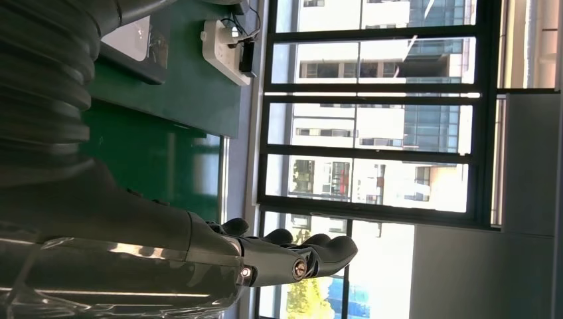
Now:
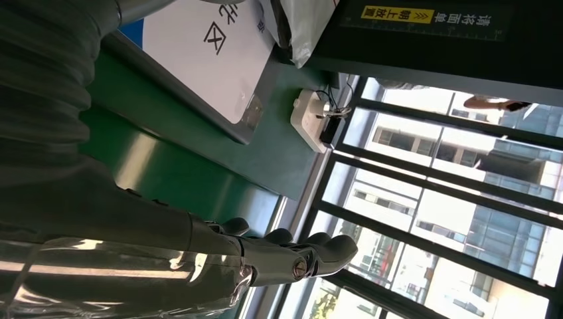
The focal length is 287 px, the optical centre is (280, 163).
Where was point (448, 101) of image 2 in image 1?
[358, 13]
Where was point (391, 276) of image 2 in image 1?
[349, 193]
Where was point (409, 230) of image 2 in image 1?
[353, 145]
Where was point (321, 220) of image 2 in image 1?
[274, 164]
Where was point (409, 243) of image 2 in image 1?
[356, 157]
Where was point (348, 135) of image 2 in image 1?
[274, 75]
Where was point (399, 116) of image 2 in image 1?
[317, 42]
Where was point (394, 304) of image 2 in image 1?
[356, 212]
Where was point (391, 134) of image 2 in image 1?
[316, 66]
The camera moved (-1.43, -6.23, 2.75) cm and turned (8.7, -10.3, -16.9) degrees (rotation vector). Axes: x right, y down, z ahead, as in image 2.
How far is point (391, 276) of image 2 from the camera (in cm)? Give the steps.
Same point in image 1: (349, 193)
Lens distortion: small
Corrected for the turn = (349, 193) rotated by (-8.7, 10.3, 16.9) degrees = (390, 270)
Disparity in y = 270 - 276 = -6 px, too small to triangulate
Depth ~ 264.9 cm
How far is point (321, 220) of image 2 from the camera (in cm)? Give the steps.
Same point in image 1: (274, 164)
Lens distortion: small
Corrected for the turn = (274, 164) rotated by (-8.7, 10.3, 16.9) degrees = (319, 214)
Disparity in y = 214 - 220 = -6 px, too small to triangulate
Depth ~ 306.2 cm
